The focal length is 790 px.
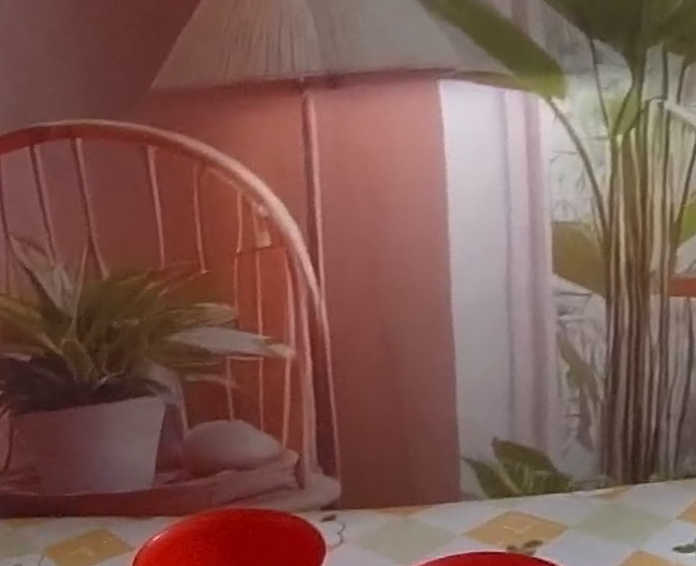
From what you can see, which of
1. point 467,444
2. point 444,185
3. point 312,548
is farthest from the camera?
point 467,444

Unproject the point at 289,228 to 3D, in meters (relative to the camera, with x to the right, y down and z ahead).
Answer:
(-0.048, -0.046, 0.664)

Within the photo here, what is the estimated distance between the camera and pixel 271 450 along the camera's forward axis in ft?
2.356

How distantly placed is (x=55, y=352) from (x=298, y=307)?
215mm

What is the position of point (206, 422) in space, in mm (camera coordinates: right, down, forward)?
(-127, 124, 706)

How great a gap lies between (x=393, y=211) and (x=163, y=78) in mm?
216

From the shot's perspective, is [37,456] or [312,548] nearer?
[312,548]

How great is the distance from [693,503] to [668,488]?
3.1cm

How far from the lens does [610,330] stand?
0.715m

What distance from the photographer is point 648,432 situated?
73.3 cm

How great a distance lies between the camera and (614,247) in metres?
0.700

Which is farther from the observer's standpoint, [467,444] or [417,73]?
[467,444]

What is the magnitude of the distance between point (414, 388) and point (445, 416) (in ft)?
0.132

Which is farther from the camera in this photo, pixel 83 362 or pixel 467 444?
pixel 467 444

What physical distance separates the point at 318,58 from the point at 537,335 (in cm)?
30.7

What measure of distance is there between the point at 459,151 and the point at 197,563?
39.0cm

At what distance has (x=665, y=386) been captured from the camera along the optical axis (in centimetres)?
72.5

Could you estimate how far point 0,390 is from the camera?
66.7 cm

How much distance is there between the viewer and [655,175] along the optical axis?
687 millimetres

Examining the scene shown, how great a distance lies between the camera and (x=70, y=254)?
0.640m

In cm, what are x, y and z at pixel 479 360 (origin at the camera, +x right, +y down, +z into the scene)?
(11.8, 6.7, 71.3)

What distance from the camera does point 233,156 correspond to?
25.15 inches

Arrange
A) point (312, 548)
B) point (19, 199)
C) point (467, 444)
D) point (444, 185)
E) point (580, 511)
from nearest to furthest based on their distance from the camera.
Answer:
point (312, 548), point (580, 511), point (19, 199), point (444, 185), point (467, 444)
